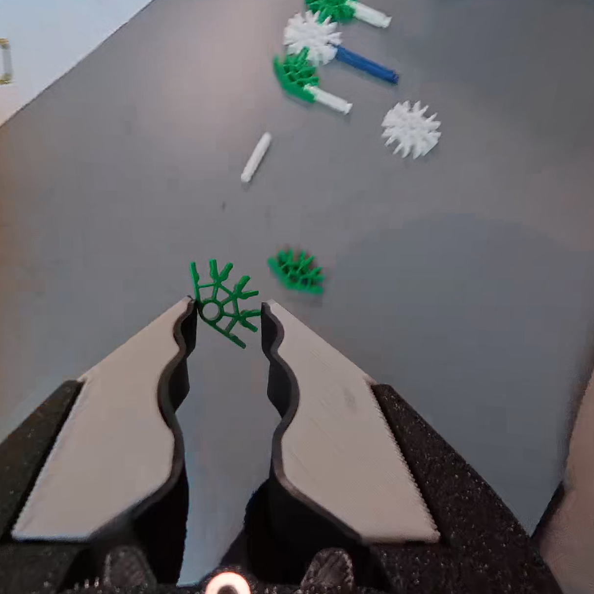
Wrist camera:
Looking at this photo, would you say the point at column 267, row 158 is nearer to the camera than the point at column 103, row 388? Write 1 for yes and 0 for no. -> 0
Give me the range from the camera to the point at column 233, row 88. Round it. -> 28 cm.
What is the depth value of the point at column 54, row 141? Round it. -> 24 cm.
